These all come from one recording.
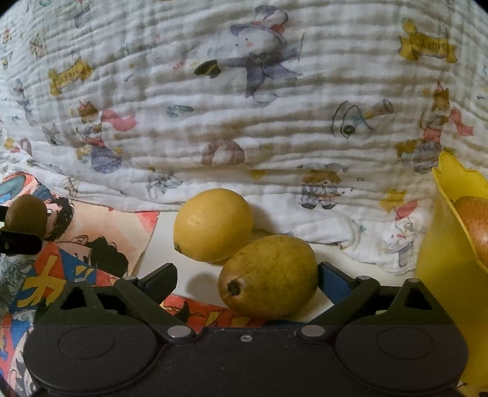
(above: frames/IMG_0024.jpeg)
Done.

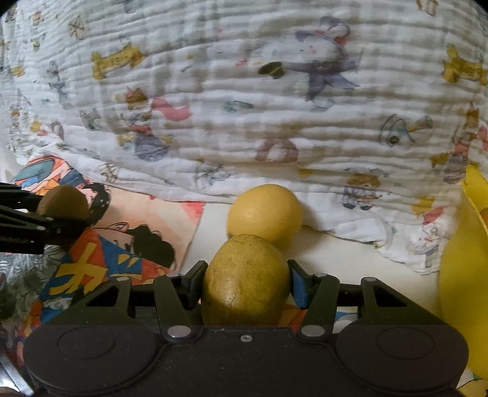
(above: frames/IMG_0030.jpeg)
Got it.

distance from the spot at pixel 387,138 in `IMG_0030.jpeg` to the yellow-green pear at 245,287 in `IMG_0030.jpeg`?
Roughly 15.3 cm.

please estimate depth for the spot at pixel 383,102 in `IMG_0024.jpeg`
Approximately 12.7 cm.

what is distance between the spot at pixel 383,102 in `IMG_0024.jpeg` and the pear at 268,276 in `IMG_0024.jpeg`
Looks like 14.0 cm.

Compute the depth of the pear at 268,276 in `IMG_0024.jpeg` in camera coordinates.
The depth is 11.3 cm.

